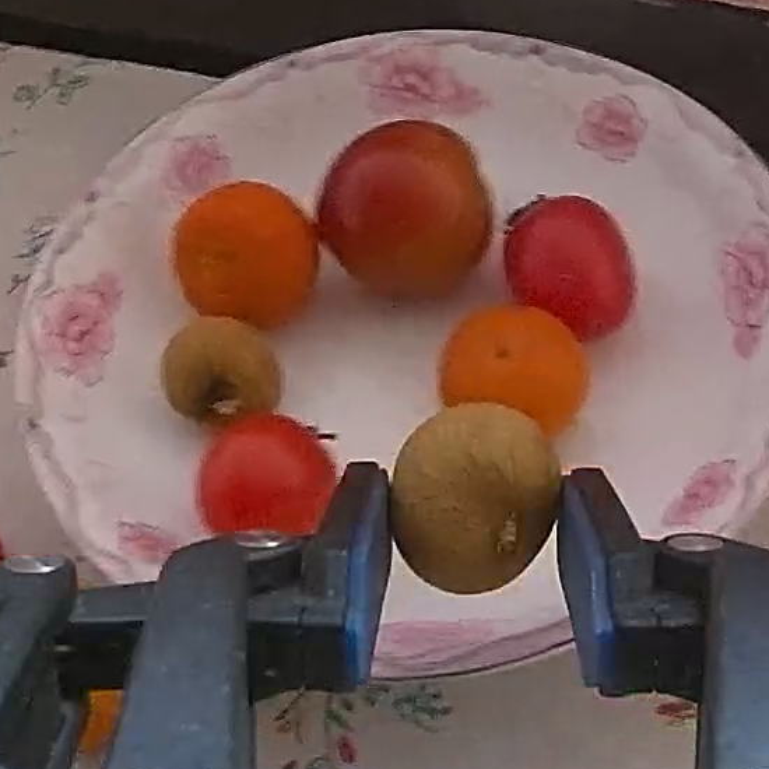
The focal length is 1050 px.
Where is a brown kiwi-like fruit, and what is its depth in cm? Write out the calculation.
Location: (474, 497)
Edges: (444, 591), (499, 406)
Size in the image = √((499 − 444)² + (591 − 406)²) = 193 px
True size ≈ 2.6 cm
Depth = focal length × true size ÷ size in the image = 1050 × 2.6 ÷ 193 = 14.1 cm
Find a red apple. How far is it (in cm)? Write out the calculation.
Location: (407, 206)
Edges: (346, 274), (472, 148)
Size in the image = √((472 − 346)² + (274 − 148)²) = 178 px
True size ≈ 4.2 cm
Depth = focal length × true size ÷ size in the image = 1050 × 4.2 ÷ 178 = 24.8 cm
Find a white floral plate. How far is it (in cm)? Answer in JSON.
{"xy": [754, 175], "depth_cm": 24.5}
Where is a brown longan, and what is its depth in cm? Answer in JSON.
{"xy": [218, 367], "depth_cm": 22.1}
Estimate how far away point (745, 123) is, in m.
0.28
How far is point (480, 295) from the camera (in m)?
0.26
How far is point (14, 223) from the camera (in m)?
0.30
